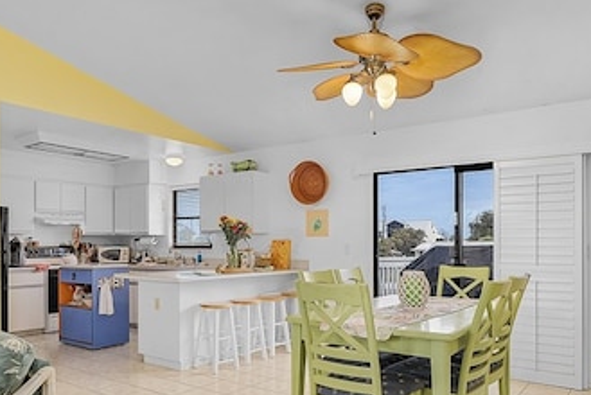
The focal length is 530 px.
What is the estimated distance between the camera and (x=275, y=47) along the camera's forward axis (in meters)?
4.27

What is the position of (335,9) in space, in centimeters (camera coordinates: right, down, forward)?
(24, -122, 364)

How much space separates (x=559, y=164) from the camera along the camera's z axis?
4529 millimetres

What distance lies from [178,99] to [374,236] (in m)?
2.49

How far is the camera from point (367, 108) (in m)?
5.30

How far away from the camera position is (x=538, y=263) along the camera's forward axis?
4.54m

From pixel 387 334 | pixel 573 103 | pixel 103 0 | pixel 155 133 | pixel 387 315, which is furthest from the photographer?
pixel 155 133

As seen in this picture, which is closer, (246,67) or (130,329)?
(246,67)

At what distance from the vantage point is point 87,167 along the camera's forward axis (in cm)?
756

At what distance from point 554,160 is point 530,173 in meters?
0.19

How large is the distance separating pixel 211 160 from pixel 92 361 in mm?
3128

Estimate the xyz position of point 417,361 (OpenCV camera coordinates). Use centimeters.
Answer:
(72, 98, 311)

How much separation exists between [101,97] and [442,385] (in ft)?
13.9

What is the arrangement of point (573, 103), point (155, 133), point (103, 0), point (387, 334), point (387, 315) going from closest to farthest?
point (387, 334)
point (387, 315)
point (103, 0)
point (573, 103)
point (155, 133)

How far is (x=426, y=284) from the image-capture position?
349cm

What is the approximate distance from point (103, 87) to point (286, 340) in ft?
10.8

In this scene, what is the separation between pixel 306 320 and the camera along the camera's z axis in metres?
2.60

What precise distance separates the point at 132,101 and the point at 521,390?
4512mm

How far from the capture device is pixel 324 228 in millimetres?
5981

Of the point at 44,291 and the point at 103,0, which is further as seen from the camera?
the point at 44,291

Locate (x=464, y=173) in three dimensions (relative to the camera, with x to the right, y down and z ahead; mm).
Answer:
(1589, -208, 5201)

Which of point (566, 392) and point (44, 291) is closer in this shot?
point (566, 392)

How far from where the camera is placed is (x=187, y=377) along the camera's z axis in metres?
4.34
